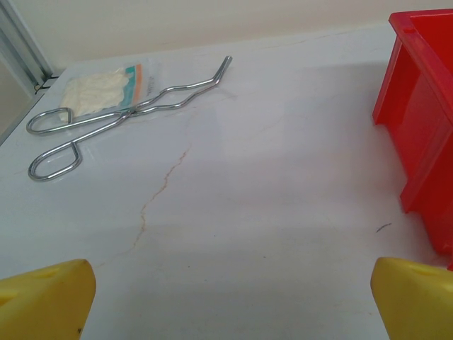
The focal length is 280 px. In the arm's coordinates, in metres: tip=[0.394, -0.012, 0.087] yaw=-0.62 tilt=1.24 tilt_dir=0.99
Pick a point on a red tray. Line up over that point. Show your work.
Red tray: at (414, 105)
Where the gripper would land: (245, 335)
Gap right in the picture ≈ 0.122 m
Gap up in the picture ≈ 0.119 m
Picture right, in the arm's axes = (cos(yaw), sin(yaw)) = (cos(-0.62), sin(-0.62)) = (0.814, -0.581)
Picture up, in the arm's axes = (-sin(yaw), cos(yaw)) = (0.581, 0.814)
Move = gap right × picture right + gap up × picture up = 0.122 × (0.814, -0.581) + 0.119 × (0.581, 0.814) = (0.168, 0.026) m
Goal = tip + move = (0.394, -0.012) + (0.168, 0.026) = (0.562, 0.014) m
Distance to move = √(0.168² + 0.026²) = 0.170 m
Lined up to begin with (within 0.02 m)? 0.170 ≥ 0.02, so no
